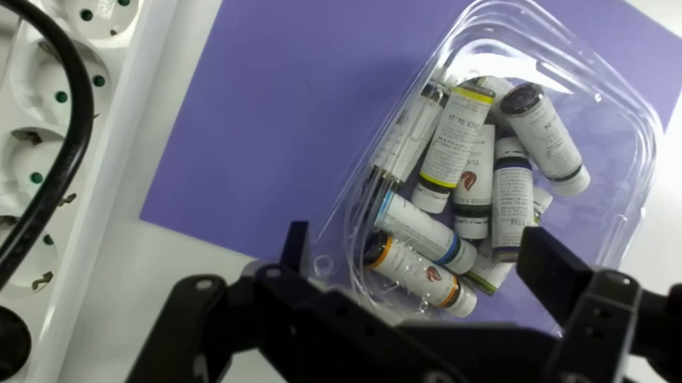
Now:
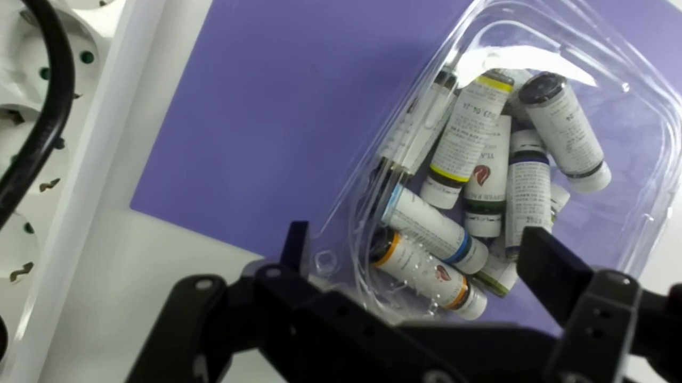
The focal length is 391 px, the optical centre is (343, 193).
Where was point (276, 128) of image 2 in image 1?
[274, 141]
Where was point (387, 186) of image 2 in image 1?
[378, 194]
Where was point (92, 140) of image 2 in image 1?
[106, 157]
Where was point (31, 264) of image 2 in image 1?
[50, 273]
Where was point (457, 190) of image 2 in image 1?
[445, 195]
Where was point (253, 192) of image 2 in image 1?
[254, 201]
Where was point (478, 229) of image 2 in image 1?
[466, 231]
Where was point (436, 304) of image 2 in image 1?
[426, 302]
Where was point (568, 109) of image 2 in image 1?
[546, 118]
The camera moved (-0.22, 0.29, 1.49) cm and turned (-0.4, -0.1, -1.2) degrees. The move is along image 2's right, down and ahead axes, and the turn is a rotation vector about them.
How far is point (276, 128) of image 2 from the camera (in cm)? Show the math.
Same point in image 1: (274, 141)
Lens distortion: small
Without the rotation = (274, 141) rotated by (0.4, 0.1, 1.2) degrees = (276, 137)
Parallax in y = 137 - 128 = 9 px, too small to triangulate
Depth by eye ≈ 22.3 cm
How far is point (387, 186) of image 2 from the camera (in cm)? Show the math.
Same point in image 1: (378, 194)
Lens distortion: small
Without the rotation = (378, 194) rotated by (0.4, 0.1, 1.2) degrees = (379, 192)
Parallax in x = 379 - 387 = -8 px, too small to triangulate
Depth by eye ≈ 21.7 cm
